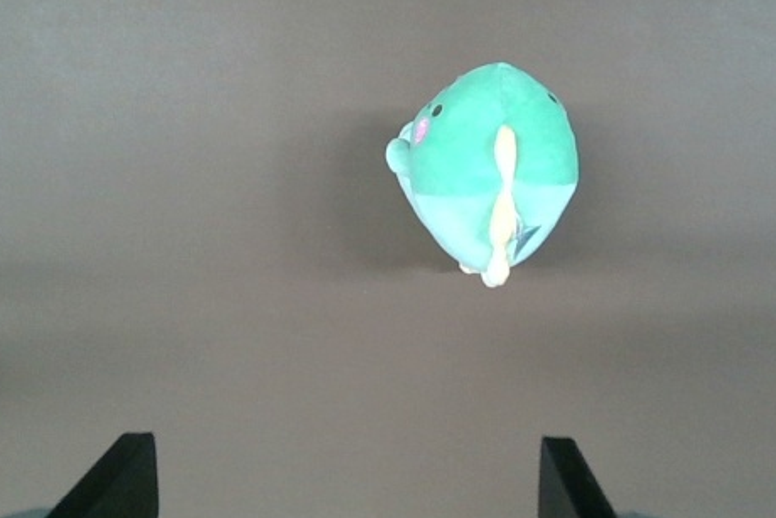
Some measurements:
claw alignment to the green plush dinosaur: Right by 0.062 m, then up by 0.065 m
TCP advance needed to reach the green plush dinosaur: 0.210 m
